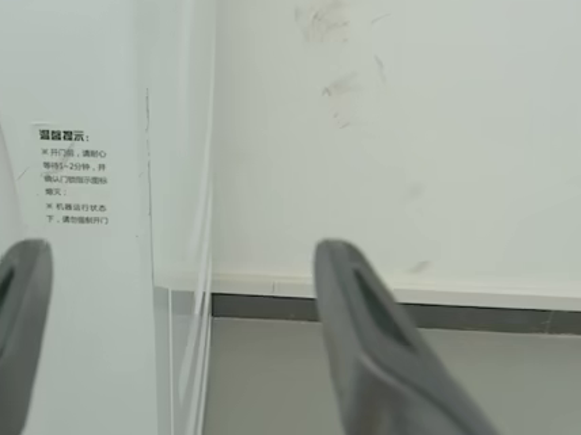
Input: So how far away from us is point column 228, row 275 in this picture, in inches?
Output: 39.9 inches from the camera.
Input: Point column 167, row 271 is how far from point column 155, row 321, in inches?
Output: Just about 1.2 inches.
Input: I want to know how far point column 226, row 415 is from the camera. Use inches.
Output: That's 33.8 inches.
